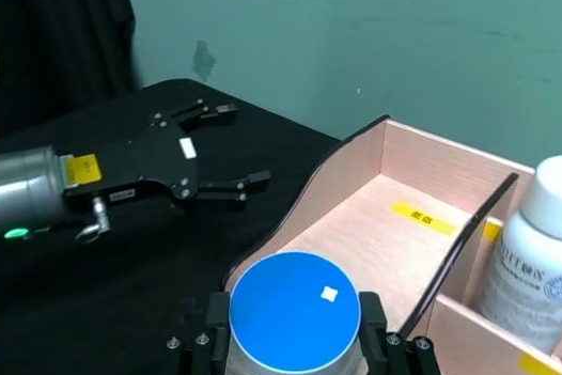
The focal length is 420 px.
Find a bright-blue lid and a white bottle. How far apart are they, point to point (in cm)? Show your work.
Bright-blue lid: pixel (295, 308), depth ~ 15.0 cm
White bottle: pixel (551, 249), depth ~ 19.0 cm
Gap in the image plane ~ 11.9 cm
Depth gap = 19.0 - 15.0 = 4.0 cm
Straight-line distance = sqrt(gap in the image plane**2 + depth gap**2) = sqrt(11.9**2 + 4.0**2) = 12.6 cm
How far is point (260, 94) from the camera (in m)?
0.690
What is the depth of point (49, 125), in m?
0.682
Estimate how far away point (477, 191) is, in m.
0.315
